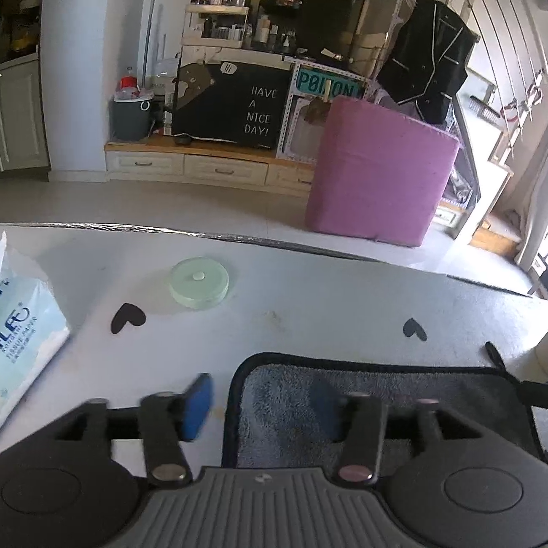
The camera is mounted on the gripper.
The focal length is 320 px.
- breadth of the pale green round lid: 5.1 cm
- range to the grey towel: 22.1 cm
